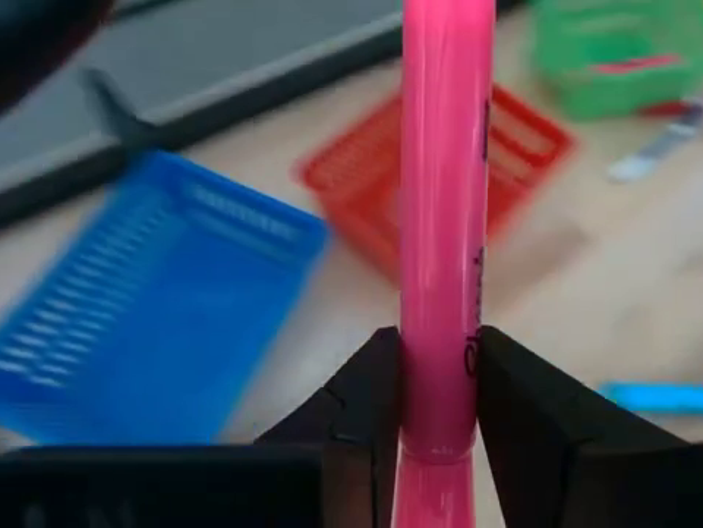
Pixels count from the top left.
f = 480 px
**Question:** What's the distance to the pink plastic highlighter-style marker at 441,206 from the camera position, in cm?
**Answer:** The depth is 8.8 cm.

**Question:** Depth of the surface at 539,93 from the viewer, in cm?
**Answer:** 39.6 cm.

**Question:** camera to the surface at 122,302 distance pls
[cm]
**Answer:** That's 29.1 cm.

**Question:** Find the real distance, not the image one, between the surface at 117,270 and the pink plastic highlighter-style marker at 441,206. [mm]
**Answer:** 245 mm or so.

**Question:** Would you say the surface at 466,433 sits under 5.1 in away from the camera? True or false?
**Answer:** True

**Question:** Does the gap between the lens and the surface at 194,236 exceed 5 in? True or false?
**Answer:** True

